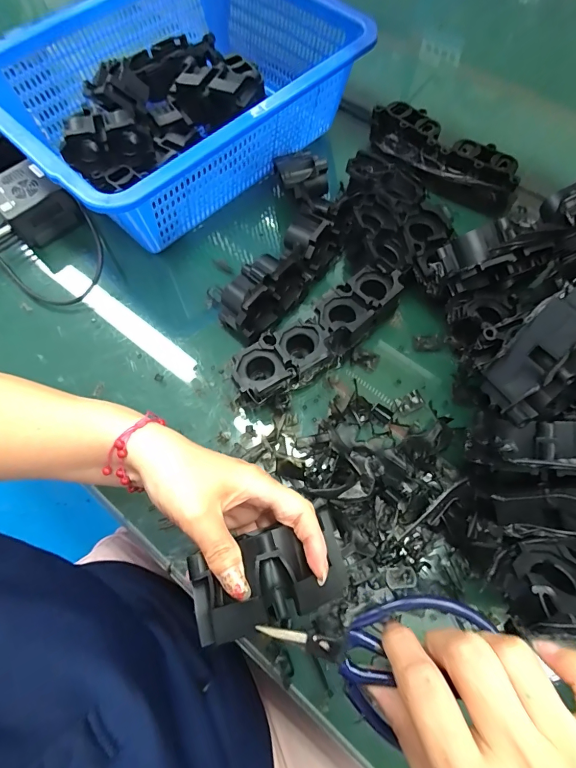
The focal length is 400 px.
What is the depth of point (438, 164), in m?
0.476
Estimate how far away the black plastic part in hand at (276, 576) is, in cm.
24.1
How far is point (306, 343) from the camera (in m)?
0.380
